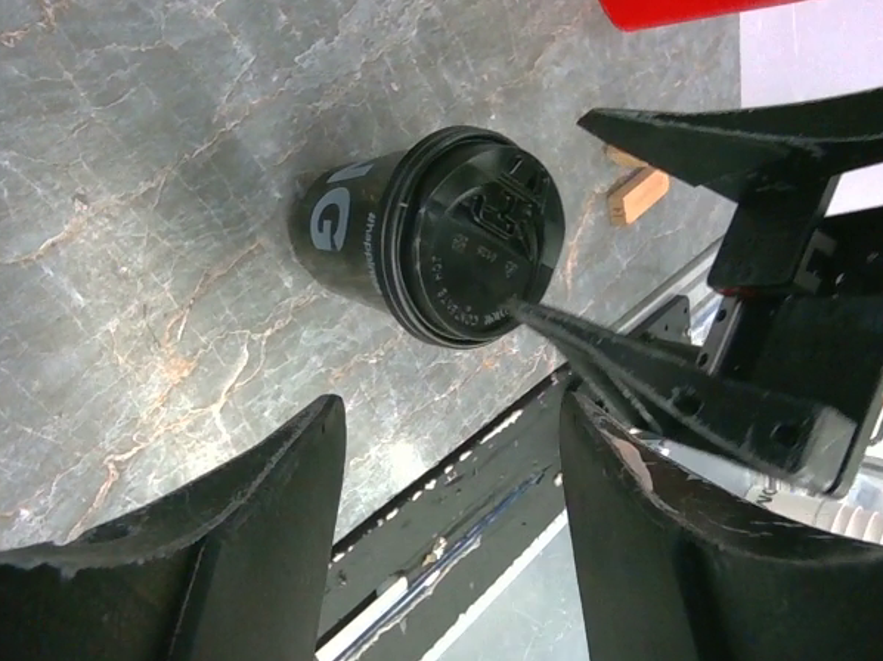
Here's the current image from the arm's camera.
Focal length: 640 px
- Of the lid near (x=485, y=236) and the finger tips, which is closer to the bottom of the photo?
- the finger tips
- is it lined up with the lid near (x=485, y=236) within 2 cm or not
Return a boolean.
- false
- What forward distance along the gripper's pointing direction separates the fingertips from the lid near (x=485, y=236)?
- 10.2 cm
